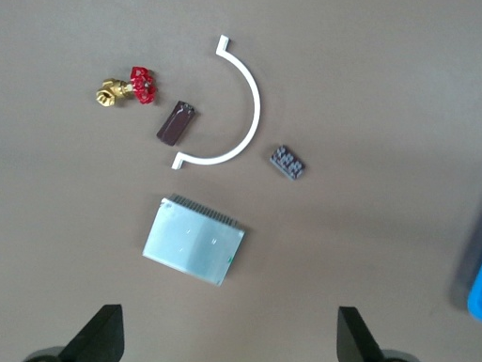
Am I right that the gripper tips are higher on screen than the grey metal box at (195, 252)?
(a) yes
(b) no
b

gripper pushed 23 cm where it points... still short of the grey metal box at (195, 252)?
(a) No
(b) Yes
b

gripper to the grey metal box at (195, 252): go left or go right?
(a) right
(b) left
b

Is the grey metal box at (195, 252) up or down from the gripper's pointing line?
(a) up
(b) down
b

